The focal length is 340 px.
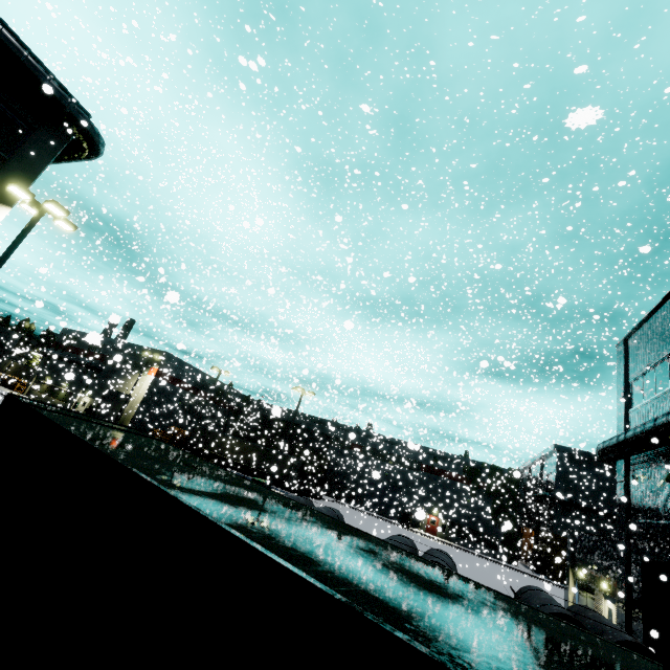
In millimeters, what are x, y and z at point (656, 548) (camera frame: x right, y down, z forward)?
(12342, 8168, 12844)

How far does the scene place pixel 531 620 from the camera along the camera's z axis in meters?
2.02

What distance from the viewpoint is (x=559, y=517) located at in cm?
4141

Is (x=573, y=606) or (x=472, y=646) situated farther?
(x=573, y=606)

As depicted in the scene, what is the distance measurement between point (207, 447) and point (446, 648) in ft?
155

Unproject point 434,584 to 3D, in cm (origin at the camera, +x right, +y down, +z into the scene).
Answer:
(63, 156, 210)

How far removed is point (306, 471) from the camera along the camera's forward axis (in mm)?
42750

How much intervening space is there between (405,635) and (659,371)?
19.8 metres

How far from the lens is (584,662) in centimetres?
158

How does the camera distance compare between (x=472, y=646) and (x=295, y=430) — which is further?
(x=295, y=430)

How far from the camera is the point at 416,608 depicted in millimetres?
1522

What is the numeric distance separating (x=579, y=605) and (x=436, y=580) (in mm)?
7014

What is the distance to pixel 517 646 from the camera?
1.48m

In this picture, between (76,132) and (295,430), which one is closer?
(76,132)

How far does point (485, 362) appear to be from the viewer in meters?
7.13

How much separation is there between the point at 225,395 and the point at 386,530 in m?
32.6

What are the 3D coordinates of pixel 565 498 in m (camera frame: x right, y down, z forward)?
(28.38, 20.14, 41.19)

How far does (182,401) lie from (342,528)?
50.1 metres

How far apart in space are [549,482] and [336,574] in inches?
2353

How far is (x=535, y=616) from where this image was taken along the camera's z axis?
2168 millimetres

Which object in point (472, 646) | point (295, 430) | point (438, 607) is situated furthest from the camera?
point (295, 430)

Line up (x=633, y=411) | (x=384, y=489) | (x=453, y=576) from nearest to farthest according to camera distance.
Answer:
(x=453, y=576), (x=633, y=411), (x=384, y=489)

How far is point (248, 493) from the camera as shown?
3209 millimetres
